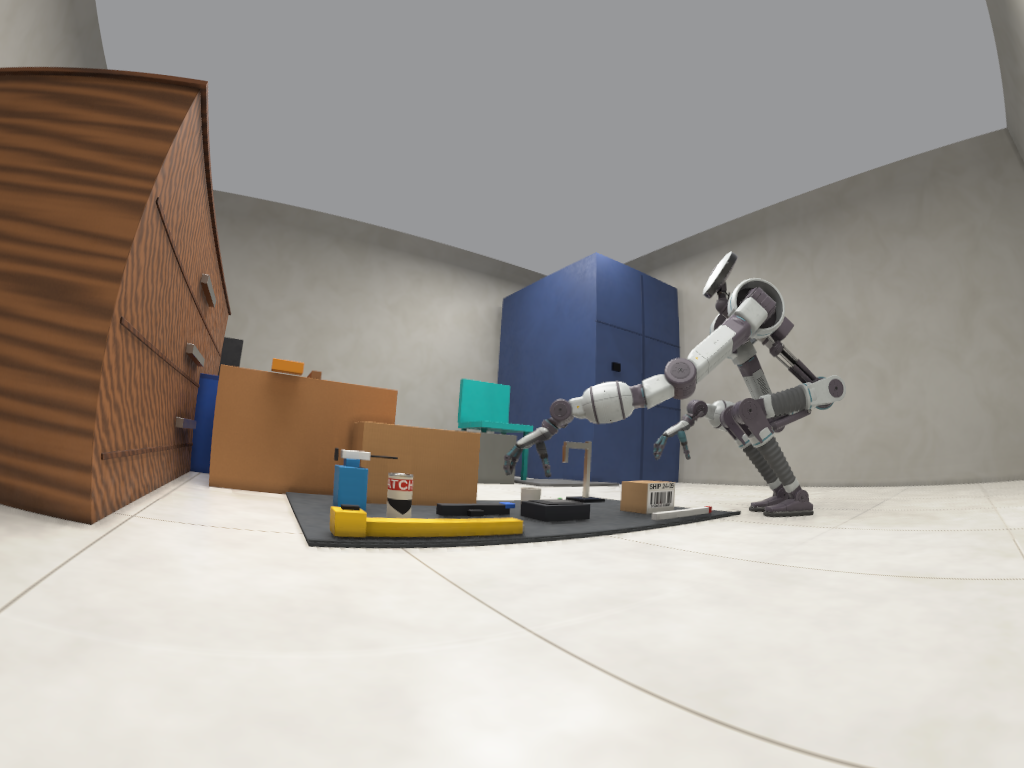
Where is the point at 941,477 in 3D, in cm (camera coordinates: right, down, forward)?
(324.9, 70.7, 215.1)

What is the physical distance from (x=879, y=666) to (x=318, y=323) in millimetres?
4936

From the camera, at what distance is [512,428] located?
353.5 centimetres

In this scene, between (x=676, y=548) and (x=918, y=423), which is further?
(x=918, y=423)

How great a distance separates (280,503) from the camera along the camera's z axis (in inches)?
48.76

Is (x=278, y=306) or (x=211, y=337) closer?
(x=211, y=337)

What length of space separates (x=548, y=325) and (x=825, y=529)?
12.322ft

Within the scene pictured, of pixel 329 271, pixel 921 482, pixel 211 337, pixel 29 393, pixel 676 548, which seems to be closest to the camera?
pixel 29 393

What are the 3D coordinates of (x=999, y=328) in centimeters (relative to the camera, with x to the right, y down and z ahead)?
(364.1, -41.5, 180.9)

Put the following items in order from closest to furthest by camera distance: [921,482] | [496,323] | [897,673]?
[897,673], [921,482], [496,323]

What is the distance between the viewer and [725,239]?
4.244 m

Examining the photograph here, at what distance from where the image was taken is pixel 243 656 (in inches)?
11.89

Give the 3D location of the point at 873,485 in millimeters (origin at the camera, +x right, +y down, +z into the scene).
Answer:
(2919, 820, 2657)

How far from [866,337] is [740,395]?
1.398 m

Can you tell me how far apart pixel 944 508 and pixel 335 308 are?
5.231 m

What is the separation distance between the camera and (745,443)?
172.0cm

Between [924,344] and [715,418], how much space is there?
2.424m

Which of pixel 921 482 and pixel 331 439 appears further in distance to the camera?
pixel 921 482

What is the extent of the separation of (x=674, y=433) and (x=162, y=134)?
209.0cm

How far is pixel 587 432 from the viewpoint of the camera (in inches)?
153.29

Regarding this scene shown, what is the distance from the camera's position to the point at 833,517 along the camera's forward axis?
4.320ft

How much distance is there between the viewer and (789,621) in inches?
17.39

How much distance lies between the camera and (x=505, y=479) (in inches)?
129.86
